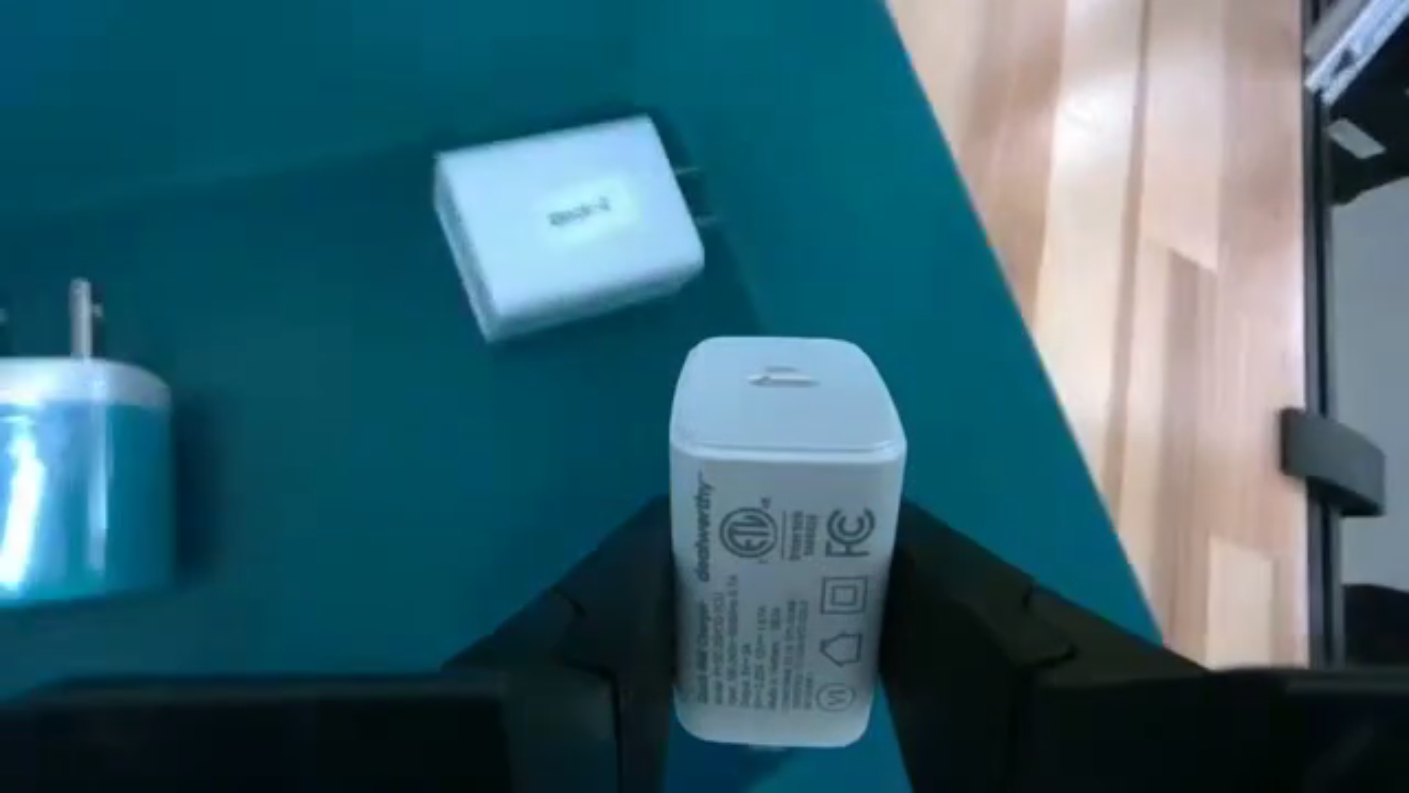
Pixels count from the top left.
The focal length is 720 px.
Compared to 0.5 inches, is the white charger block seen at <784, 529> wider? Yes.
distance camera the white charger block seen at <784, 529> 3.1 inches.
Which is farther away in this picture, the blue-and-white plug seen at <80, 476> or the white plug block seen at <569, 227>? The white plug block.
Measure longest side of the white charger block seen at <784, 529>. 2.1 inches.
